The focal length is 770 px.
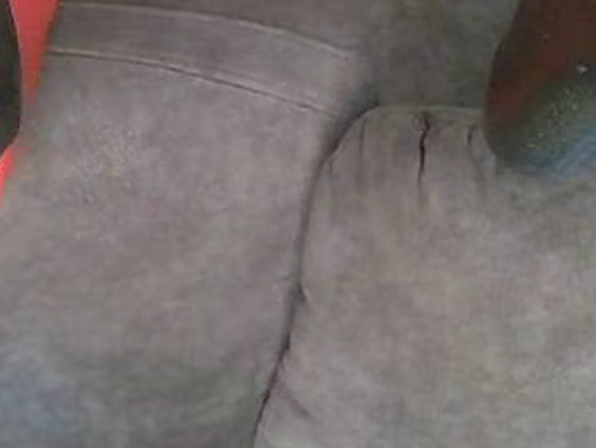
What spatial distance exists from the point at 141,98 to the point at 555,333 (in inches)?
9.89

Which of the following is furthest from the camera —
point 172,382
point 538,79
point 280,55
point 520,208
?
point 172,382

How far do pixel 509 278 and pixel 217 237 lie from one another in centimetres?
18.2

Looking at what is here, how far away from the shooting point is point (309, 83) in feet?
1.50

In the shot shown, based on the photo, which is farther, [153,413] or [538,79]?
[153,413]

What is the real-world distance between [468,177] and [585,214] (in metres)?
0.05

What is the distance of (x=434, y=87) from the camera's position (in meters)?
0.47

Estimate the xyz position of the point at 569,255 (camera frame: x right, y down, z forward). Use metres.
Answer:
(0.123, 0.013, 0.376)

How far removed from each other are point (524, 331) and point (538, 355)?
0.052 ft

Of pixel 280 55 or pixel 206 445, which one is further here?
pixel 206 445

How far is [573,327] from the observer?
38.9 cm

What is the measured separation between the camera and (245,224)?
0.49 metres

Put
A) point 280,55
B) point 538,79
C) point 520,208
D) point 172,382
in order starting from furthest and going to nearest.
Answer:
point 172,382
point 280,55
point 520,208
point 538,79

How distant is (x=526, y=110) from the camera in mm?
96

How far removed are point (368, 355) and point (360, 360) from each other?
10 millimetres

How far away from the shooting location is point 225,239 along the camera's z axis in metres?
0.49

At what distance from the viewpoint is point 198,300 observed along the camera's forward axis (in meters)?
0.52

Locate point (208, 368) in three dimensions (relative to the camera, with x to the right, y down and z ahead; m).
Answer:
(-0.068, 0.106, 0.578)

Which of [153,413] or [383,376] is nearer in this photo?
[383,376]

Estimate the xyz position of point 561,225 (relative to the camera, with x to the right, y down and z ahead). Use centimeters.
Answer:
(12.0, 0.0, 37.5)

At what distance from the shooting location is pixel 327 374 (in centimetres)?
49.7

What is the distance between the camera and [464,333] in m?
0.41

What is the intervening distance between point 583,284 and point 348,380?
0.522ft
